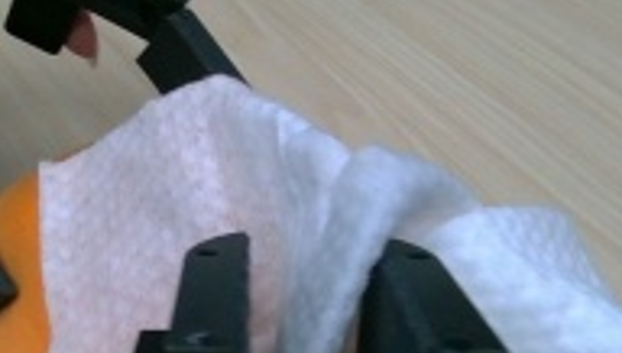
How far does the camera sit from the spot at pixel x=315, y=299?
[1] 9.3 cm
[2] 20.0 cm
1
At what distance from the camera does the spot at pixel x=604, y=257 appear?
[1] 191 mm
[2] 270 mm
2
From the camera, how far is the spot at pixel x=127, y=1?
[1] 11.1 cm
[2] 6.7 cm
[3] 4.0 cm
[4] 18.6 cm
4
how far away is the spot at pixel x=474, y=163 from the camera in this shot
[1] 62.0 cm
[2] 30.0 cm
2
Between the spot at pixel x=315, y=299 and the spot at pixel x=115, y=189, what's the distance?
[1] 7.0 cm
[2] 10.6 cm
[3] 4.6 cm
3
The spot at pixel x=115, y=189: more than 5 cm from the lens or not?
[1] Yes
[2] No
1
